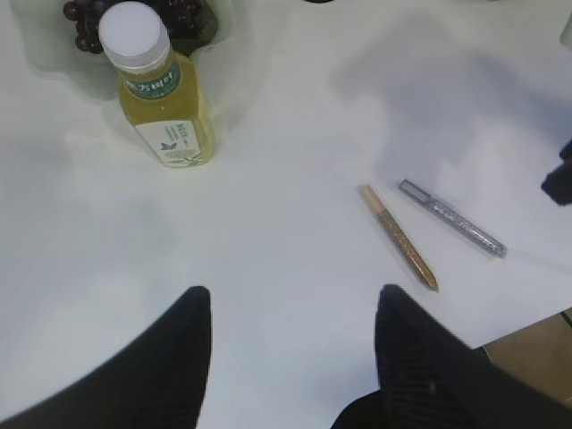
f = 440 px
L/R offset to the silver glitter glue pen @ column 467, row 228 (centimetres): right by 18
axial distance tip to the bottle @ column 162, row 100 (centimetres): 23
TCP correction for the bottle @ column 162, row 100 (centimetres): left by 9, then up by 2
tool tip to the silver glitter glue pen @ column 467, row 228 along axis (centimetres): 32
